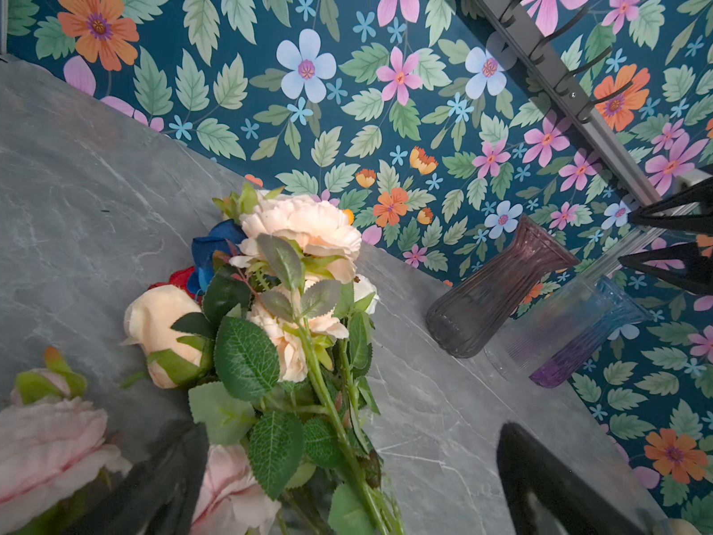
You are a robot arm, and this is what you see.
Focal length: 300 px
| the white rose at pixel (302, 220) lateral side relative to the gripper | left |
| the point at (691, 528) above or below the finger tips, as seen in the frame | below |
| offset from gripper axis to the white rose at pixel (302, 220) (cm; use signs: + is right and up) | (-2.7, 3.7) |
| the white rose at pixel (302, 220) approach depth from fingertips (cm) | 10.0 |
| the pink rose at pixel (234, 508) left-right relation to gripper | left |
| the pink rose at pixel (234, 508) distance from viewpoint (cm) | 14.4 |
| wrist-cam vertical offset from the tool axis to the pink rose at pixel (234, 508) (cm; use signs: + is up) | -7.2 |
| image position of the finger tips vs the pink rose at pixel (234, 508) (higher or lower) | higher |
